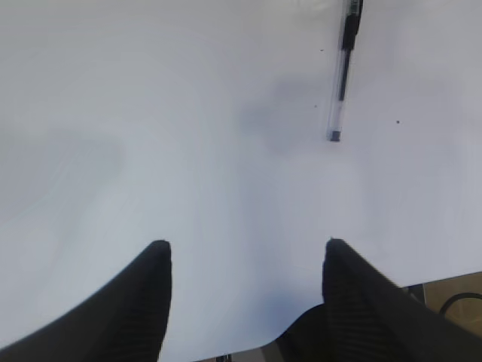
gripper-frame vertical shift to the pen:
up 0.6 cm
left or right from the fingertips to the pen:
right
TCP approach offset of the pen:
23.2 cm
